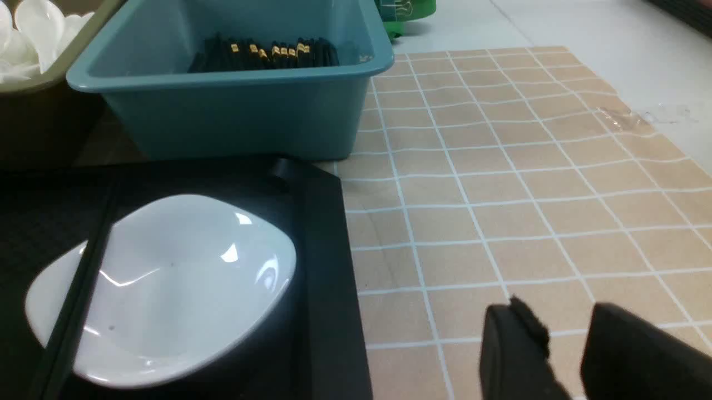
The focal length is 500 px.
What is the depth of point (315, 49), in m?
0.576
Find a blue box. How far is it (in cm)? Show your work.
Location: (285, 111)
Opposite edges: (67, 80), (368, 80)
Size in pixels = 368 - 67 = 301 px
Physical size ~ 20.8 cm
Distance from the camera = focal length * physical size / size in pixels = 500 * 20.8 / 301 = 34.6 cm
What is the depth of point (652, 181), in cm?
41.4
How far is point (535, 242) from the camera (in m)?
0.355
